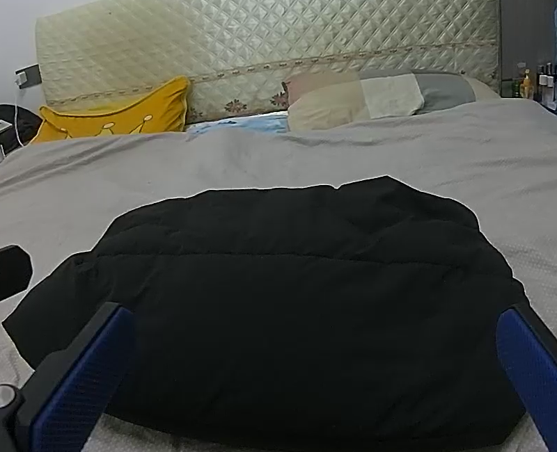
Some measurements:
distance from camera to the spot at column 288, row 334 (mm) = 311
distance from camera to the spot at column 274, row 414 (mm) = 288
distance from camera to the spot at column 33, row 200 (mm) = 1023
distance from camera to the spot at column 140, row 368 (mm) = 311
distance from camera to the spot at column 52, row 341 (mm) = 338
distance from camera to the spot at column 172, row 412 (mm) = 306
